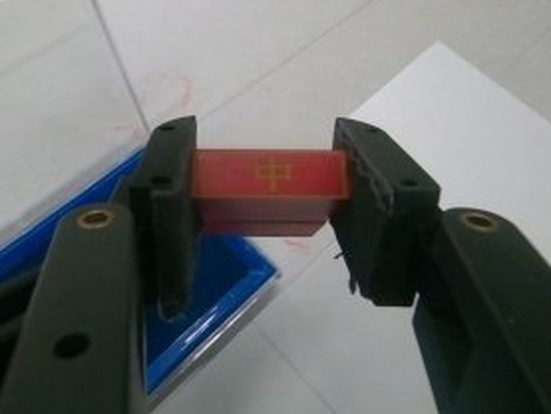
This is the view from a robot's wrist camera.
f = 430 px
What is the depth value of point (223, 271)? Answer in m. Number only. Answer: 0.180
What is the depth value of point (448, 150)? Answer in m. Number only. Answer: 0.244
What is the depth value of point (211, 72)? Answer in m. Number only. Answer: 0.240
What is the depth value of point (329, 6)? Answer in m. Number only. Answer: 0.275
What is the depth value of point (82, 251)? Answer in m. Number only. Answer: 0.065
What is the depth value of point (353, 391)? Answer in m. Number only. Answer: 0.185
